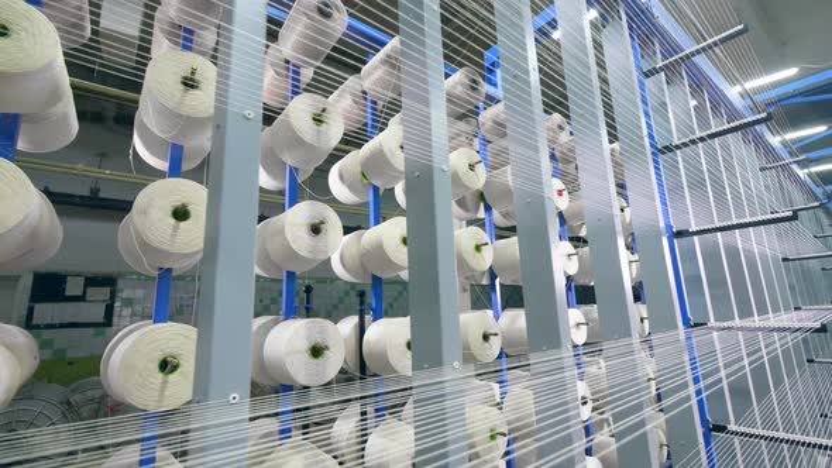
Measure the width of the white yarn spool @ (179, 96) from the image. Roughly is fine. approximately 0.2 meters
